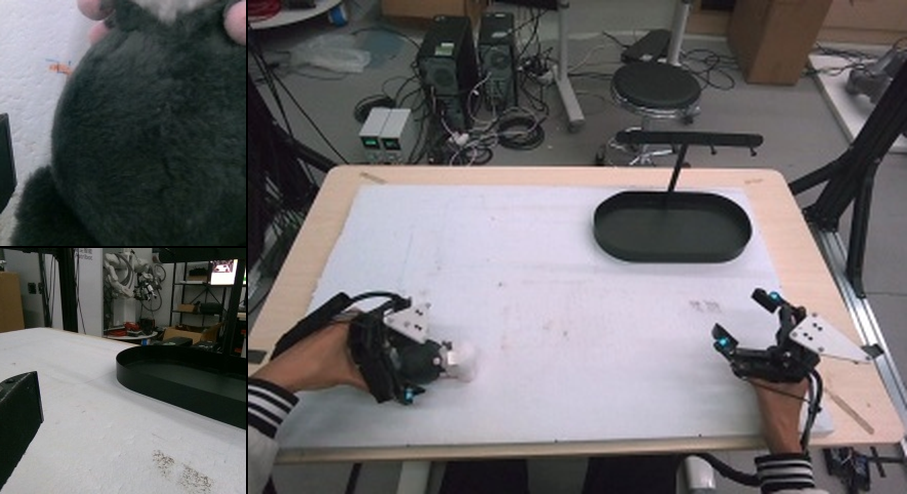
Measured point to point, the plush toy at column 175, row 153 and point column 13, row 170 are 2.8 inches apart.
The distance between the lens and the plush toy at column 175, row 153 is 2.6 inches.
The scene depth at point column 75, row 176 is 2.9 inches.
The real-world distance between point column 75, row 176 and point column 153, row 226 is approximately 0.8 inches.
The depth of point column 110, row 32 is 3.1 inches.
Measured from the camera, the farther of point column 220, row 90 and point column 13, row 170 is point column 13, row 170.
Taking depth into account, point column 164, row 236 and point column 110, row 32 are 1.9 inches apart.
